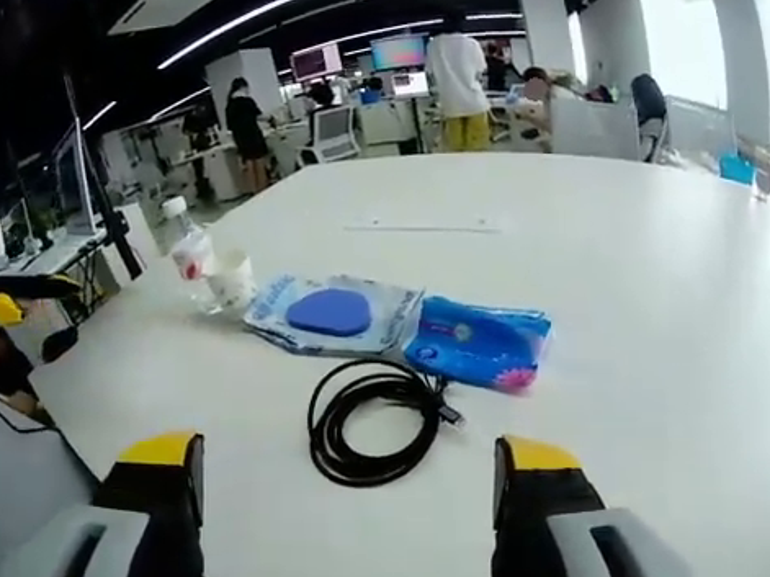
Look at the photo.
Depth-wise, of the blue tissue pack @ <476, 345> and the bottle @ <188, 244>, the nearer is the blue tissue pack.
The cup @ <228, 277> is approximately 0.06 metres in width.
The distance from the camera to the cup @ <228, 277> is 0.42 metres.
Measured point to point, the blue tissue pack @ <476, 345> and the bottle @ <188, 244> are 0.38 metres apart.
